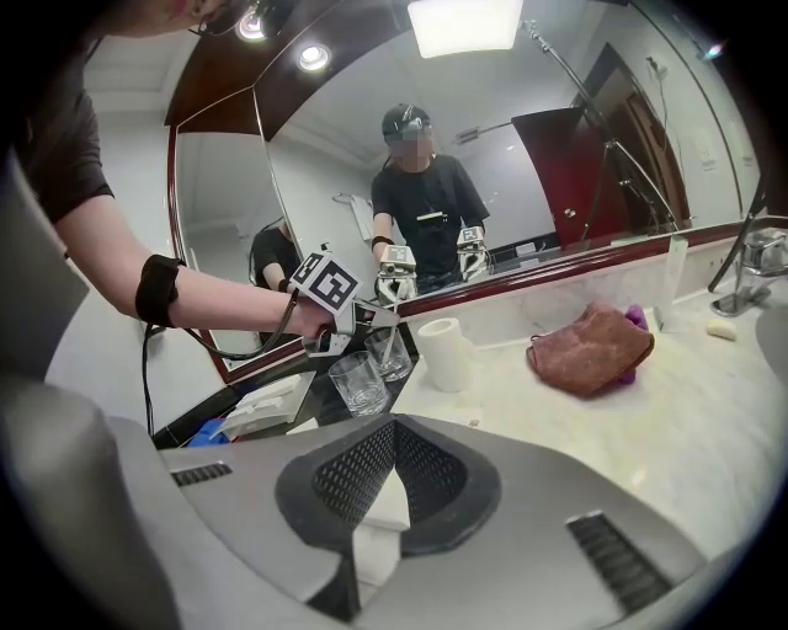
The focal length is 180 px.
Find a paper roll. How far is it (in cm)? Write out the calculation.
Position in the image: (445, 346)
Opposite edges: (426, 364), (469, 347)
Size in pixels = √((469 - 426)² + (364 - 347)²) = 46 px
True size ≈ 7.1 cm
Distance = focal length · true size / size in pixels = 180 · 7.1 / 46 = 27.8 cm
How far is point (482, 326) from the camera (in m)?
0.34
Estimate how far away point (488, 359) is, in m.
0.32
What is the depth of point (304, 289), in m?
0.22
